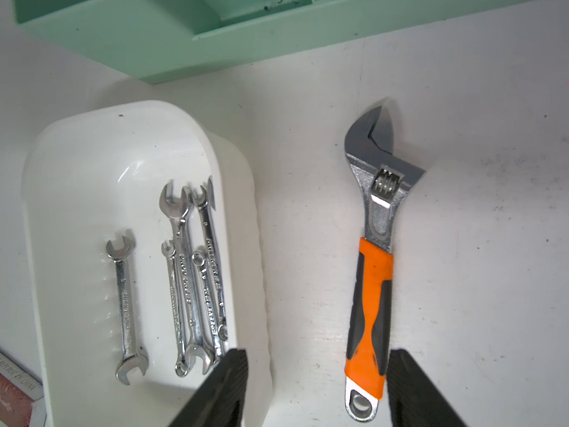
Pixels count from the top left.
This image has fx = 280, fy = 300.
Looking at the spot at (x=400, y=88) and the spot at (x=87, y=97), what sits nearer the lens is the spot at (x=400, y=88).
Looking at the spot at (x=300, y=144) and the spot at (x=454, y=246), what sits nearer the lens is the spot at (x=454, y=246).
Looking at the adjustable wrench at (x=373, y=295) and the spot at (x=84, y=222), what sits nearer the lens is the adjustable wrench at (x=373, y=295).
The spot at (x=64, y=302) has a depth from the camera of nine inches.
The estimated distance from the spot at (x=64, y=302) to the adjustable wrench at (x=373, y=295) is nine inches.
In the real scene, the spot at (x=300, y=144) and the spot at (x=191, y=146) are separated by four inches, point to point.
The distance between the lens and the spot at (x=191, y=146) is nine inches.
